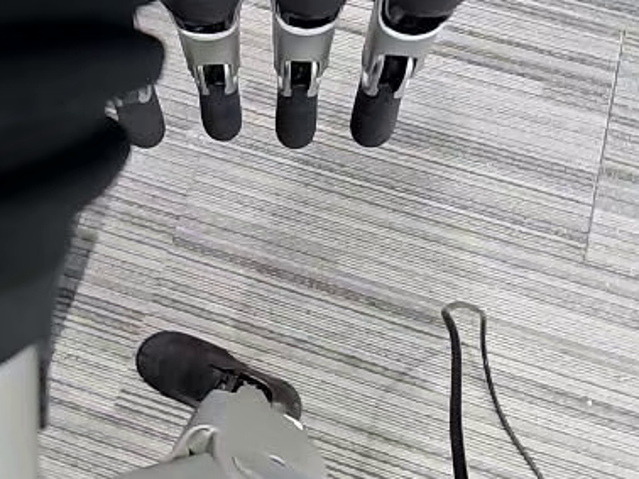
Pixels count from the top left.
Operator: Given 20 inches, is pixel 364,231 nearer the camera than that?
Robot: no
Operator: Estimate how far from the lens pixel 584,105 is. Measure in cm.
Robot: 66 centimeters
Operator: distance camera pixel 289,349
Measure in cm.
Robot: 59 centimeters
